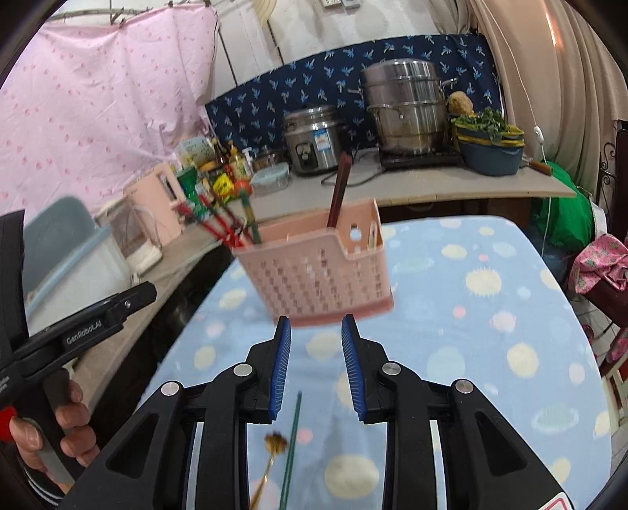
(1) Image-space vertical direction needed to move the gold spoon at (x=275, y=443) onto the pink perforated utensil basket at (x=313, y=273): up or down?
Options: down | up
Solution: up
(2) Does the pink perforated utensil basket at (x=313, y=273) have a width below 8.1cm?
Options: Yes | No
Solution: No
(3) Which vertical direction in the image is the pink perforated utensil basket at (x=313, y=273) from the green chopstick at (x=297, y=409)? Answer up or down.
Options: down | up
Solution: up
